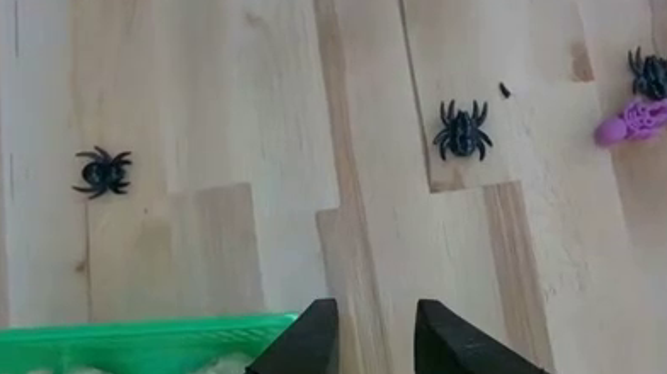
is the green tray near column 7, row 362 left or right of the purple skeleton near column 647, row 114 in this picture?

left

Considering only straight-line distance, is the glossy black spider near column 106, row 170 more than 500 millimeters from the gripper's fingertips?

No.

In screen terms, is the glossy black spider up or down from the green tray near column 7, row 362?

up

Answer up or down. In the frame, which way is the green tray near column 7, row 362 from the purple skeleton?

down

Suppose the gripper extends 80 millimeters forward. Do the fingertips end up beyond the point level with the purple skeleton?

No.

